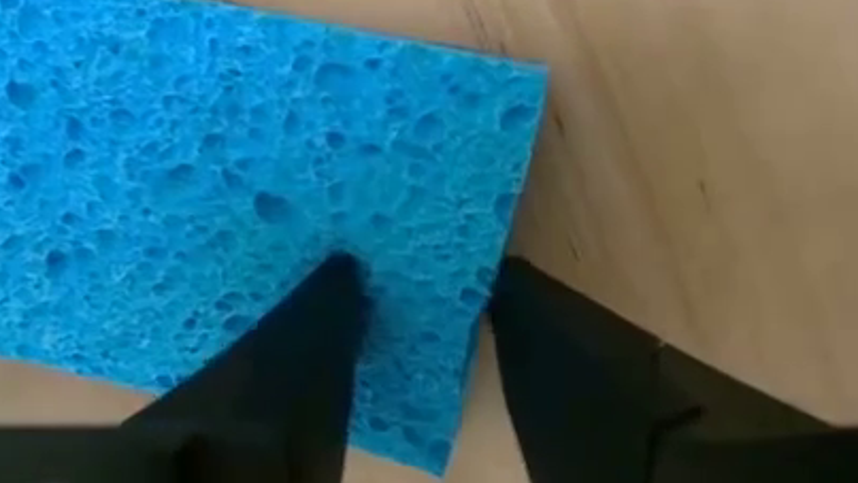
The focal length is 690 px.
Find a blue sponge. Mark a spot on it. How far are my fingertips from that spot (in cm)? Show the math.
Where the fingertips would meet: pixel (429, 295), depth: about 11.0 cm
Blue sponge: pixel (135, 143), depth: about 10.1 cm
Ahead = object depth - fingertip depth = 10.1 - 11.0 = -0.9 cm
Right of the fingertips: about -4.4 cm
Down from the fingertips: about -2.4 cm
Total distance = sqrt(ahead^2 + right^2 + down^2) = sqrt((-0.9)^2 + (-4.4)^2 + (-2.4)^2) = 5.1 cm
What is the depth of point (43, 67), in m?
0.10
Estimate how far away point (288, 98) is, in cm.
9.6
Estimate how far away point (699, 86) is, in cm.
10.4
